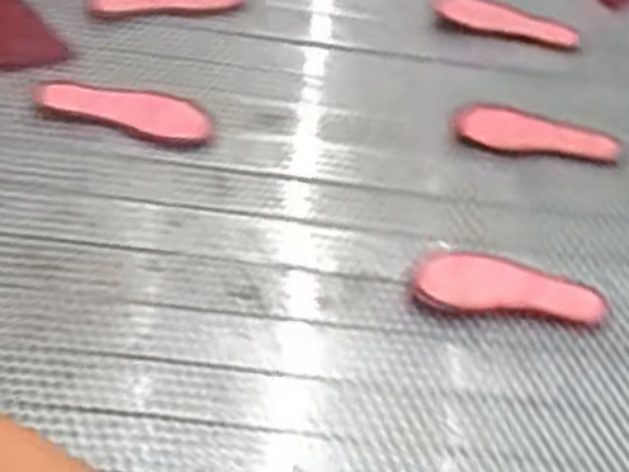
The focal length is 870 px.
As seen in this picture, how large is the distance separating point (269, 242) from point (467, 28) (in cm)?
46.1

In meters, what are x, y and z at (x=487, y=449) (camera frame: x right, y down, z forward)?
(0.177, 0.219, 0.897)

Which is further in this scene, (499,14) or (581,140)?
(499,14)

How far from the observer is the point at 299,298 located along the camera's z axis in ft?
3.222

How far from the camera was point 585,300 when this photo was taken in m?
1.008

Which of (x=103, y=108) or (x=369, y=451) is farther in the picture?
(x=103, y=108)

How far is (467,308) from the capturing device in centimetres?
98.3

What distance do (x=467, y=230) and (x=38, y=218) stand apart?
49.7cm

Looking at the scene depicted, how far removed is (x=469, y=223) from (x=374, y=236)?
114 millimetres

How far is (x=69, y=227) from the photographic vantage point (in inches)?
38.91

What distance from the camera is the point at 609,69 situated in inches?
48.00

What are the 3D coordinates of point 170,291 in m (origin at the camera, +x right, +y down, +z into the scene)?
(-0.160, 0.061, 0.963)

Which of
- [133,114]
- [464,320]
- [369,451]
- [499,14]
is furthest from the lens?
[499,14]

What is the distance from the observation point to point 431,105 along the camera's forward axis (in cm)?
114.5

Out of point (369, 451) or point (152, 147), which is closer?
point (369, 451)

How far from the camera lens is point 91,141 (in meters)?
1.052

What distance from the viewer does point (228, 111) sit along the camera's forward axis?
112.3 cm

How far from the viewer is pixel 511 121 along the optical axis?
1.130m

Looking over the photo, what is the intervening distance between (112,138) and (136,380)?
12.71 inches

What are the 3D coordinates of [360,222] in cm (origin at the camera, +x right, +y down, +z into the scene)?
(5.5, -1.6, 104.0)

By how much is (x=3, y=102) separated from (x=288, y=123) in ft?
1.188

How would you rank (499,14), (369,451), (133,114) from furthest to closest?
1. (499,14)
2. (133,114)
3. (369,451)

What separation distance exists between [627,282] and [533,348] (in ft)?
0.520
